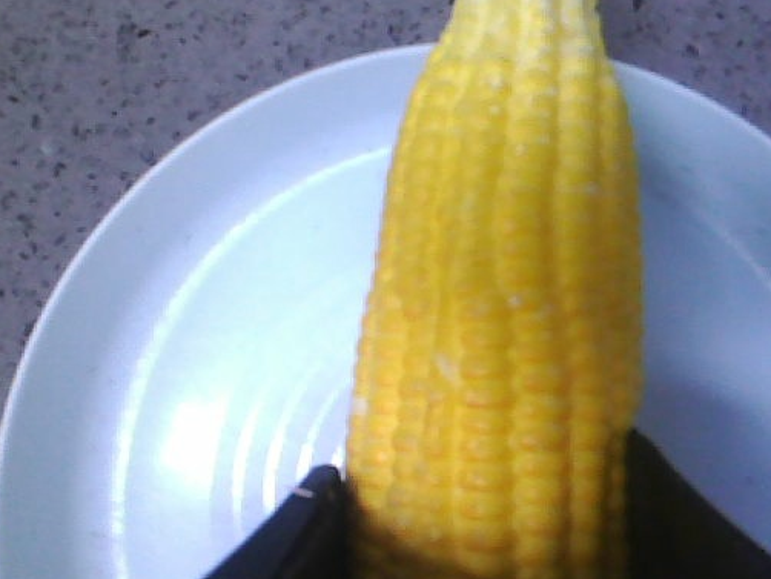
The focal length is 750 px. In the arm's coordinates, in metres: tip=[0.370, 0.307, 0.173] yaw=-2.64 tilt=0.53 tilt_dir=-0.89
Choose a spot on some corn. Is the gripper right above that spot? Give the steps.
Corn: pixel (504, 377)
Going straight down, the gripper lands at: (494, 518)
Offset right in the picture ≈ 0.004 m
Offset up in the picture ≈ 0.020 m
Picture right, in the arm's axes = (cos(yaw), sin(yaw)) = (cos(-2.64), sin(-2.64)) = (-0.877, -0.481)
Picture up, in the arm's axes = (-sin(yaw), cos(yaw)) = (0.481, -0.877)
Move = offset right × picture right + offset up × picture up = 0.004 × (-0.877, -0.481) + 0.020 × (0.481, -0.877) = (0.006, -0.019) m
Goal = tip + move = (0.370, 0.307) + (0.006, -0.019) = (0.376, 0.288) m
Length of the move = √(0.006² + (-0.019)²) = 0.01992 m
Lined up (within 0.02 m)? 0.01992 < 0.02, so yes
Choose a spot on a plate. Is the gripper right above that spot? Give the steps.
Plate: pixel (172, 420)
Going straight down, the gripper lands at: (494, 518)
Offset right in the picture ≈ -0.073 m
Offset up in the picture ≈ 0.017 m
Picture right, in the arm's axes = (cos(yaw), sin(yaw)) = (cos(-2.64), sin(-2.64)) = (-0.877, -0.481)
Picture up, in the arm's axes = (-sin(yaw), cos(yaw)) = (0.481, -0.877)
Move = offset right × picture right + offset up × picture up = -0.073 × (-0.877, -0.481) + 0.017 × (0.481, -0.877) = (0.072, 0.020) m
Goal = tip + move = (0.370, 0.307) + (0.072, 0.020) = (0.442, 0.327) m
Length of the move = √(0.072² + 0.020²) = 0.075 m
Lined up (within 0.02 m)? 0.075 ≥ 0.02, so no
